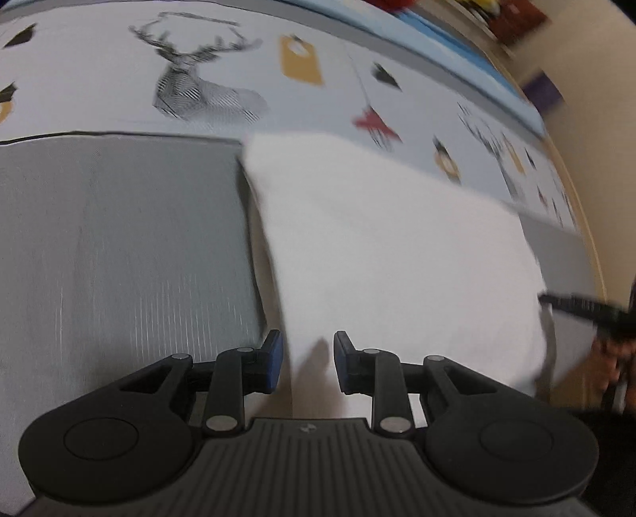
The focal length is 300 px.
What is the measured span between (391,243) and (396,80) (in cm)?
36.4

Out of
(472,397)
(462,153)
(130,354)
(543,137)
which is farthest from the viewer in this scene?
(543,137)

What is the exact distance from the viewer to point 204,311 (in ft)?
0.641

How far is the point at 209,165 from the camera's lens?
23.0cm

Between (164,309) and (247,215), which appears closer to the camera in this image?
(164,309)

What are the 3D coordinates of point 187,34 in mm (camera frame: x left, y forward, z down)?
(160, 267, -301)

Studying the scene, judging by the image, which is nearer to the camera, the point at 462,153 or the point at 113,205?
the point at 113,205

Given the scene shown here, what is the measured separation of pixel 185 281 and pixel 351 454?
0.577 feet

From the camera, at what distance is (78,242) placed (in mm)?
165

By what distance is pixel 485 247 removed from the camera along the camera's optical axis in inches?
14.10

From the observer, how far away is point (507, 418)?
0.054m

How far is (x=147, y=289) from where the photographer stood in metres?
0.182

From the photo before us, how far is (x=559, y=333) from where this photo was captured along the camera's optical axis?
43.4 cm

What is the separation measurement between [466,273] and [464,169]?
21.6 centimetres

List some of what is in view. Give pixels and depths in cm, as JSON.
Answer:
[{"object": "white garment", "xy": [390, 247], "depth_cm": 26.3}, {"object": "bedsheet", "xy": [119, 247], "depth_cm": 18.0}]

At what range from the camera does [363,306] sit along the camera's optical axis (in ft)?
0.740

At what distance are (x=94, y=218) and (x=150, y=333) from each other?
0.097m

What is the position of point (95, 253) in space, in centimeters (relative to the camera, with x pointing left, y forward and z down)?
(15.3, 17.0, -1.0)
